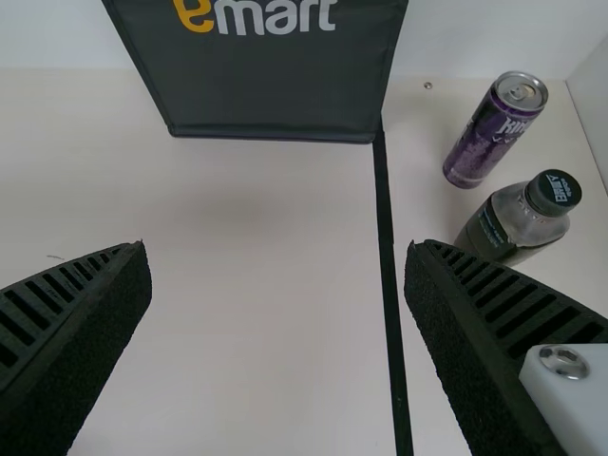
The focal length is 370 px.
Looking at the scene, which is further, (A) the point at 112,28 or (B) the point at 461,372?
(A) the point at 112,28

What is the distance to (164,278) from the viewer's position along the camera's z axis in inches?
17.54

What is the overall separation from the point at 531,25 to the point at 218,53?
435mm

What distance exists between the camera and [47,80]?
1.886 feet

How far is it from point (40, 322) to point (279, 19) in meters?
0.351

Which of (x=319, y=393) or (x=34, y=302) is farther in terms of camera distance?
(x=319, y=393)

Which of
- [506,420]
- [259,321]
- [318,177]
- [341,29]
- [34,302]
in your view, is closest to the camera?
[506,420]

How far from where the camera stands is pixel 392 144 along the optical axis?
534 mm

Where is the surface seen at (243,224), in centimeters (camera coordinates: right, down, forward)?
(-7.8, -0.4, 47.7)

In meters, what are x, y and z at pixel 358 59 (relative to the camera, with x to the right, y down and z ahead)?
(0.058, -0.182, 0.402)

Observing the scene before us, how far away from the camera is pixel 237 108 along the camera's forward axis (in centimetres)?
47.4

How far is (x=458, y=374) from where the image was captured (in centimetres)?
7.9

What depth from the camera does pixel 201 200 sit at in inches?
19.33

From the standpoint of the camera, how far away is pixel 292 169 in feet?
1.684

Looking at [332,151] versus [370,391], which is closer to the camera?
[370,391]

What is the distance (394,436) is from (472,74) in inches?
21.02

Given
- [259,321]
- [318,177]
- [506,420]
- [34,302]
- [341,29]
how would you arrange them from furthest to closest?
[318,177], [259,321], [341,29], [34,302], [506,420]

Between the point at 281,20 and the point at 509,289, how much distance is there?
0.349 meters

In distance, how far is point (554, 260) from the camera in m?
0.464

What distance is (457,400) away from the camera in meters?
0.078

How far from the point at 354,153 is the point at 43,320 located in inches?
19.01

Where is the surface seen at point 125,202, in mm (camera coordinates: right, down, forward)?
(-235, -32, 488)

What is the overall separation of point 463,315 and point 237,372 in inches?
14.44
